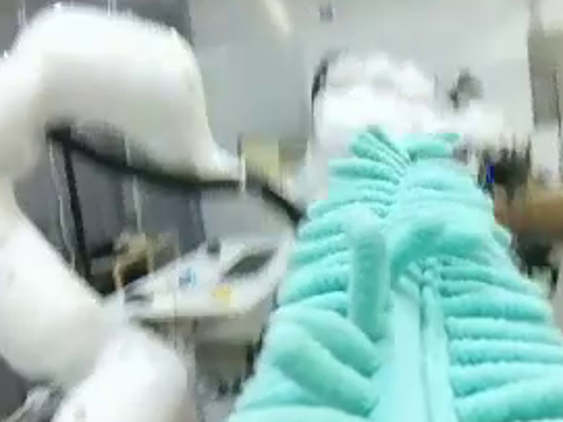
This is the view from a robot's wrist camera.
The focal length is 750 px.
Not the pixel distance, the real one: how far is point (131, 385) from point (296, 28)? I need it in feet. Tell me briefly.
=> Roughly 18.3 feet.
What's the depth to point (549, 217)? I need it in feet. Tell me briefly.
=> Estimated at 7.1 feet.
I'm checking: point (296, 28) further than 8.3 feet from the camera?
=> yep
Which has the larger distance to the camera, point (520, 7) or point (530, 225)? Tell me briefly.
=> The farther one is point (520, 7).
What's the straight distance from point (115, 219) over to point (530, 225)? I need it in feet. Tell me briefly.
=> It's about 12.2 feet.
Is point (217, 323) further back in the scene than point (131, 385)?
=> yep
How far back from the lens is point (115, 219)? I need it in feet. Tell me briefly.
=> Close to 17.5 feet.
